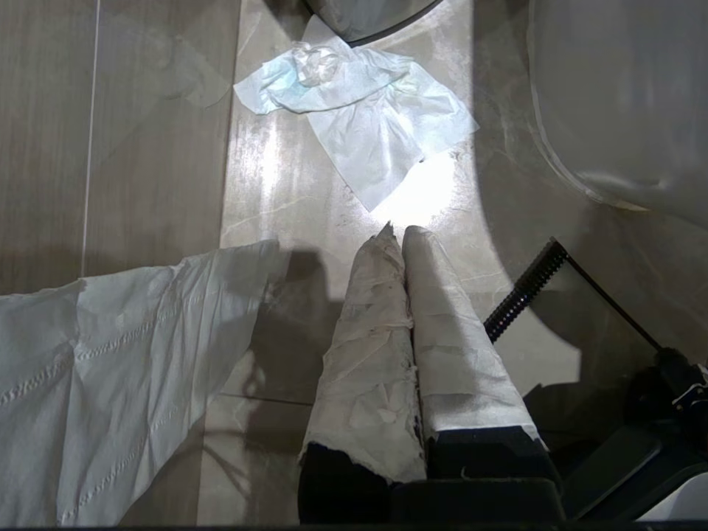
depth at the spot at pixel 237,304 (inches) = 12.8
distance camera to the spot at pixel 88,473 (inches) = 6.1
the spot at pixel 184,57 to the spot at pixel 237,304 dist (inches) = 10.4
the spot at pixel 537,205 camera range (inches) = 23.8
the spot at pixel 105,312 distance from lens (inches) = 6.0
d(the spot at pixel 537,205, the spot at pixel 328,313) (inches) = 11.8
measured depth of the spot at pixel 328,313 (inches) = 23.7
